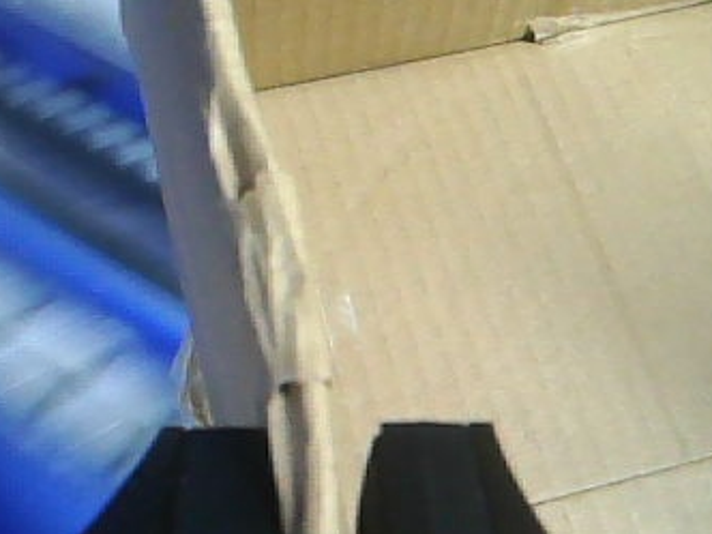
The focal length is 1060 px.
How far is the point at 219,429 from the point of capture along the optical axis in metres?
0.102

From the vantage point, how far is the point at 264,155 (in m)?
0.105

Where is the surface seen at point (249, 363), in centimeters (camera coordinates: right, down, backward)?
(-1.1, 1.0, -10.6)

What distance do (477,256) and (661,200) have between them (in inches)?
2.45

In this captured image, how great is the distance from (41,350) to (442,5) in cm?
20.8

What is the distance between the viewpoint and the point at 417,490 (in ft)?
0.302

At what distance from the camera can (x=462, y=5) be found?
1.063 ft

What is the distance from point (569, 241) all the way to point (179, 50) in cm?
21.8

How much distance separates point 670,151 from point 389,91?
90 mm

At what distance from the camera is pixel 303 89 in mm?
338

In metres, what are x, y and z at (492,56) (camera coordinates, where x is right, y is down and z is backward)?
(0.045, -0.069, -0.348)

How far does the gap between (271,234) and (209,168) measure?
0.047 feet

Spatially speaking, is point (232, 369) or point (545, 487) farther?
point (545, 487)

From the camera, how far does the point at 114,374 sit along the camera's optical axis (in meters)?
0.404

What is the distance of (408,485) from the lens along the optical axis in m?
0.093

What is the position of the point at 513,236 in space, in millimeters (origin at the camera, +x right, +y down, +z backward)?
(47, -9, -319)

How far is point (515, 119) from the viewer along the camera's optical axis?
0.339 metres

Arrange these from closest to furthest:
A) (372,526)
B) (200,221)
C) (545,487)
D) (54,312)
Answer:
1. (372,526)
2. (200,221)
3. (545,487)
4. (54,312)

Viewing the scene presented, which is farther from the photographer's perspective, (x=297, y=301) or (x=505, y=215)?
(x=505, y=215)

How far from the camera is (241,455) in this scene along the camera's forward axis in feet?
0.319

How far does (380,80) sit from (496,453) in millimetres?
253

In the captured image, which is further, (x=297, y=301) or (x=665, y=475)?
(x=665, y=475)

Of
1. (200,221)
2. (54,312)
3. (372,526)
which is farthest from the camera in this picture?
(54,312)
